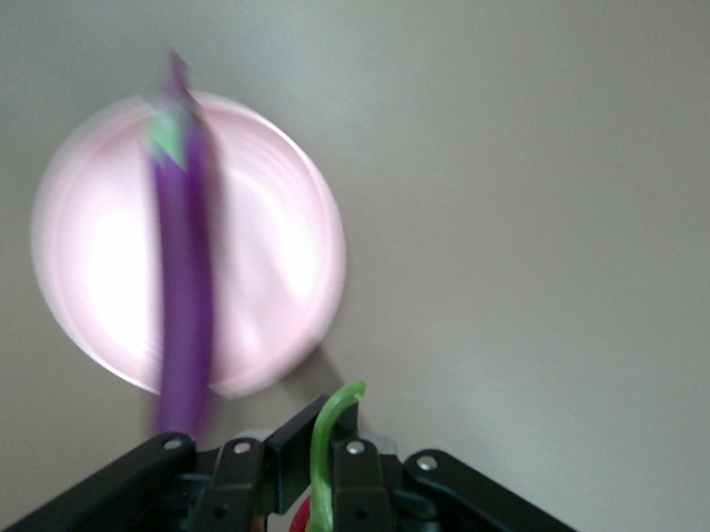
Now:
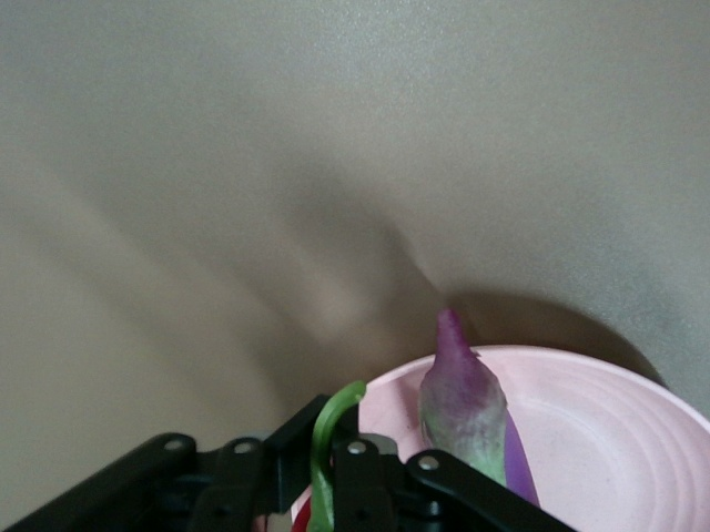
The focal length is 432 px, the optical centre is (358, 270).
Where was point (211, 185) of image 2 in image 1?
out of view
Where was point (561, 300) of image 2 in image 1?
[269, 112]
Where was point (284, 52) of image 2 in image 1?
out of view
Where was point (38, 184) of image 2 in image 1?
out of view
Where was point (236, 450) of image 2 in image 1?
on the gripper
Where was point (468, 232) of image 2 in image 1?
[224, 59]
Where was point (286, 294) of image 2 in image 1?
[104, 77]
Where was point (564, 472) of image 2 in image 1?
[253, 227]
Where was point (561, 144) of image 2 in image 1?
[280, 21]
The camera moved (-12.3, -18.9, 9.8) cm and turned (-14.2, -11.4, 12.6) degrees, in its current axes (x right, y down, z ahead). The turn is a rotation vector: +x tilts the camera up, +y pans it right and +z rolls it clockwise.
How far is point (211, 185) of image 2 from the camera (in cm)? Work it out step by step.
Match in image 1: out of view, so can't triangulate
Estimated depth ≈ 19.3 cm
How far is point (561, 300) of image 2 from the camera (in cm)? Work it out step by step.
Match in image 1: (269, 112)
Lens distortion: small
Without the rotation = (269, 112) rotated by (14.2, 11.4, -12.6) degrees = (303, 1)
Disparity in y = 1 - 300 = -299 px
Pixels from centre = 1 - 270 = -269 px
Depth = (focal length × move down - pixels from centre × move ahead) / disparity = (432 × (-18.9) - (-269) × 9.8) / (-299) = (-8164.8 - (-2636.2)) / (-299) = -5528.6 / (-299) = 18.5 cm
